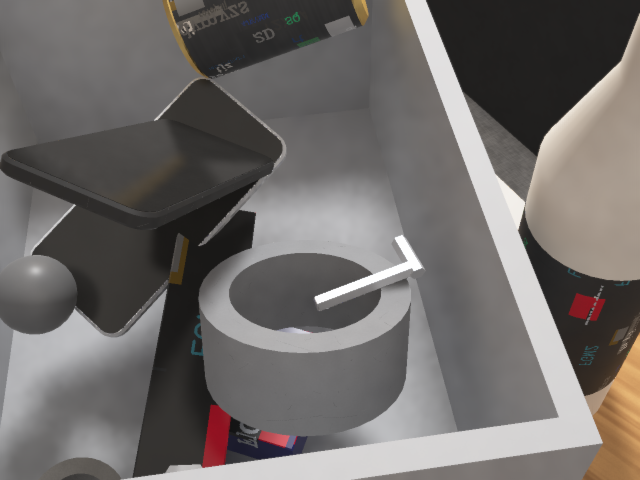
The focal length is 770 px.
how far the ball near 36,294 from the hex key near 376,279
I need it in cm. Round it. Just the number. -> 18
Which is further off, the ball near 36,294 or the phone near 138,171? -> ball
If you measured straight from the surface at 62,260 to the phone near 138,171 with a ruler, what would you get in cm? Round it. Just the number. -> 13
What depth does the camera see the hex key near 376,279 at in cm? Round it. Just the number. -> 38
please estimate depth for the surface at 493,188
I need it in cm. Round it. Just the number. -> 36
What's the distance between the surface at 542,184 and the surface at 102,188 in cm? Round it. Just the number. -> 19
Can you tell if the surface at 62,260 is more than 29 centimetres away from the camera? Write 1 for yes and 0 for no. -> 1
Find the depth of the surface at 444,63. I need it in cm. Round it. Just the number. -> 42
